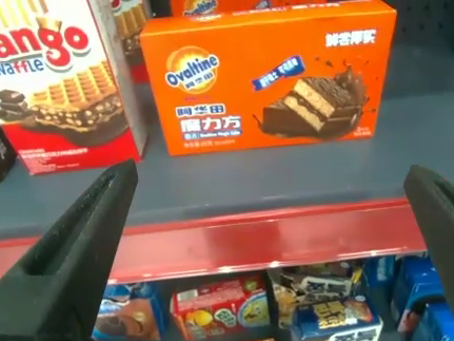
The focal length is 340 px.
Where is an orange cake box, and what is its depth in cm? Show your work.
Location: (268, 74)
Edge pixels: (151, 88), (385, 66)
Apparent span = √((385 − 151)² + (88 − 66)²) = 235 px
Real span ≈ 17.1 cm
Distance from the camera = focal length × real span / apparent span = 340 × 17.1 / 235 = 24.7 cm
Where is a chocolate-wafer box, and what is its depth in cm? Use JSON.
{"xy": [43, 64], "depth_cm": 22.6}
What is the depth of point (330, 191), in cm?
24.2
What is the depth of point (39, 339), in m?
0.07
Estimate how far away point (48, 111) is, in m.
0.25
